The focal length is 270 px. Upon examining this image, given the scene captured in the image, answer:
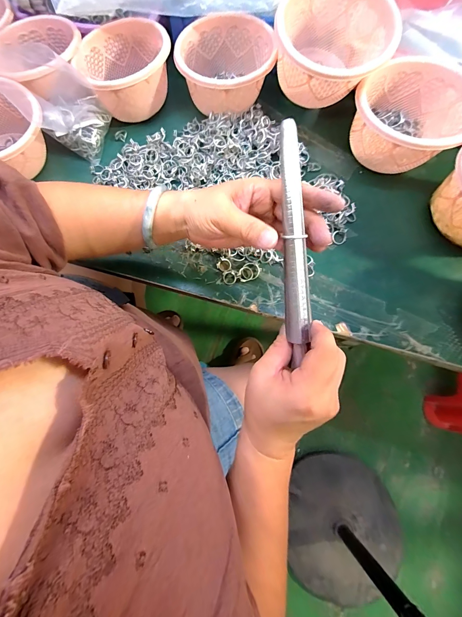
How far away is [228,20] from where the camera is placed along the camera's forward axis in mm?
359

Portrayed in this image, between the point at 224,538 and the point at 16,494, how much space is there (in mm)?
135

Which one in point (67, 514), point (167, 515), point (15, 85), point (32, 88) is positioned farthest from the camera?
point (32, 88)

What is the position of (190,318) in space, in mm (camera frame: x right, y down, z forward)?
(-183, 22, 1093)

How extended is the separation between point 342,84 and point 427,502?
1175mm

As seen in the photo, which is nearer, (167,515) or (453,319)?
(167,515)

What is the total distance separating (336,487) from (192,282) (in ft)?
2.937

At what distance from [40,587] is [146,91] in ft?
1.654

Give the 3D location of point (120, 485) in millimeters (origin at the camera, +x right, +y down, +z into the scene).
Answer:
(-69, 102, 169)

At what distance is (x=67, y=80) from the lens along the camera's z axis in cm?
31.8

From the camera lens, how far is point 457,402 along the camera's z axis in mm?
973

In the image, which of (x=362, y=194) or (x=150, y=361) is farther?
(x=362, y=194)

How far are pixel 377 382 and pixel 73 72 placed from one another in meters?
1.236

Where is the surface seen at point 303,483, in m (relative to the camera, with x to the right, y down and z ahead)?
(0.209, 0.525, 0.961)

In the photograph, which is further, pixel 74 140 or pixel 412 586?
pixel 412 586

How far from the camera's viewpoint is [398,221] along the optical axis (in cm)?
39.5

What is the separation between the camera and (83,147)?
0.369 m

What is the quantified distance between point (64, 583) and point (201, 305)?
0.978 m

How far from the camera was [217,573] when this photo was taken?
7.29 inches

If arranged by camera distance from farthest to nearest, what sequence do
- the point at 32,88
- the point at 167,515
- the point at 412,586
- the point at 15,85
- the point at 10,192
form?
the point at 412,586, the point at 32,88, the point at 15,85, the point at 10,192, the point at 167,515

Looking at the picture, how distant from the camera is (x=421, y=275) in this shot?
381mm

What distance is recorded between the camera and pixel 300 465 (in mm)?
986

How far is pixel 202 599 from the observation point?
17.2cm
